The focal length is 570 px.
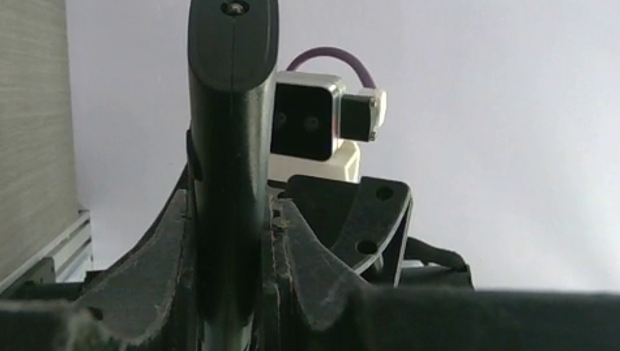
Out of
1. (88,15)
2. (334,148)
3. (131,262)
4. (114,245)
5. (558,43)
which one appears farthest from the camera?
(558,43)

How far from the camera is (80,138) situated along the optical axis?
31.76 inches

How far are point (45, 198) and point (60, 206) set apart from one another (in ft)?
0.21

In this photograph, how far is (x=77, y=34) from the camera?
78.4cm

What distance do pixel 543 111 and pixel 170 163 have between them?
58.8 cm

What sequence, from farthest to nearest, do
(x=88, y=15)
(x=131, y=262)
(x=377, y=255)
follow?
(x=88, y=15) > (x=377, y=255) > (x=131, y=262)

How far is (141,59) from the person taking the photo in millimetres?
806

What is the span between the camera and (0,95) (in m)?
0.52

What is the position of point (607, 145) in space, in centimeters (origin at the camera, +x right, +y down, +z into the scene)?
(46.9, -5.0, 94.5)

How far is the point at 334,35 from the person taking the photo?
2.789ft

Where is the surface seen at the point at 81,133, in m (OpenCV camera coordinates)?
(-0.341, -0.062, 0.806)

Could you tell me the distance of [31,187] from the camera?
0.60 metres

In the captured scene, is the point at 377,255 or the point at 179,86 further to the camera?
the point at 179,86

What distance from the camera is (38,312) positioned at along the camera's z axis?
0.108ft

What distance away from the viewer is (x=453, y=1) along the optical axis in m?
0.87

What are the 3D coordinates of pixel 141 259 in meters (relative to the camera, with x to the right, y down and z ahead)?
(-0.029, 0.014, 0.094)

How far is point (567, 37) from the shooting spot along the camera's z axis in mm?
909

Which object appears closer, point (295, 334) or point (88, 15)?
point (295, 334)

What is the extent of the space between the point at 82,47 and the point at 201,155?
78.8 centimetres

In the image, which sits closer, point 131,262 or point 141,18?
point 131,262

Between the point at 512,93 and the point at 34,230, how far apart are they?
716mm

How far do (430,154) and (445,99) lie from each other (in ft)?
0.29

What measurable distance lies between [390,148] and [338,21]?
21.0cm
